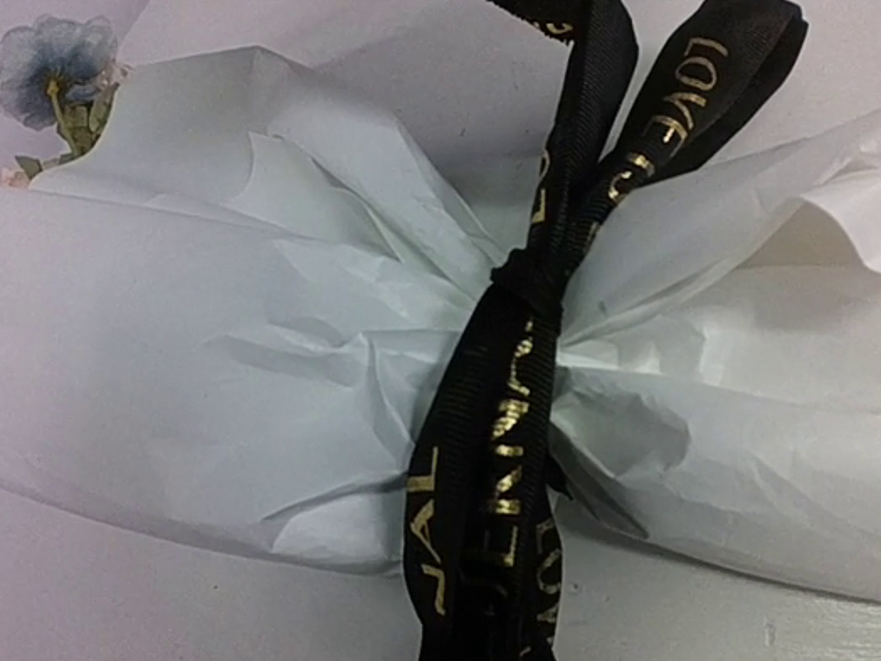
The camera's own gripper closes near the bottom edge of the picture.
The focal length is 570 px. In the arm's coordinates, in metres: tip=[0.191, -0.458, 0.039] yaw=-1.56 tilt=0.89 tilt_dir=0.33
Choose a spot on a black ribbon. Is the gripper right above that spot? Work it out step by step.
Black ribbon: at (520, 318)
Spot straight below the gripper: (571, 620)
Gap right in the image: about 0.009 m, ignoring height (the point only appears left of the landing spot because of the viewpoint)
Gap up in the image: about 0.054 m
Image right, in the arm's axes = (cos(yaw), sin(yaw)) = (cos(-1.56), sin(-1.56)) = (0.011, -1.000)
Image up, in the arm's axes = (-sin(yaw), cos(yaw)) = (1.000, 0.011)
Move = gap right * image right + gap up * image up = 0.009 * (0.011, -1.000) + 0.054 * (1.000, 0.011) = (0.054, -0.008) m
New position = tip + move = (0.191, -0.458) + (0.054, -0.008) = (0.245, -0.466) m
Distance to move = sqrt(0.054^2 + (-0.008)^2) = 0.055 m
Lined up (within 0.02 m)? 0.055 >= 0.02, so no
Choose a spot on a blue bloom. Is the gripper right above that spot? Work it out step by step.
Blue bloom: at (54, 61)
Spot straight below the gripper: (571, 620)
Gap right in the image: about -0.195 m
Gap up in the image: about 0.199 m
Image right, in the arm's axes = (cos(yaw), sin(yaw)) = (cos(-1.56), sin(-1.56)) = (0.011, -1.000)
Image up, in the arm's axes = (-sin(yaw), cos(yaw)) = (1.000, 0.011)
Move = gap right * image right + gap up * image up = -0.195 * (0.011, -1.000) + 0.199 * (1.000, 0.011) = (0.197, 0.197) m
New position = tip + move = (0.191, -0.458) + (0.197, 0.197) = (0.388, -0.261) m
Distance to move = sqrt(0.197^2 + 0.197^2) = 0.279 m
Lined up (within 0.02 m)? 0.279 >= 0.02, so no
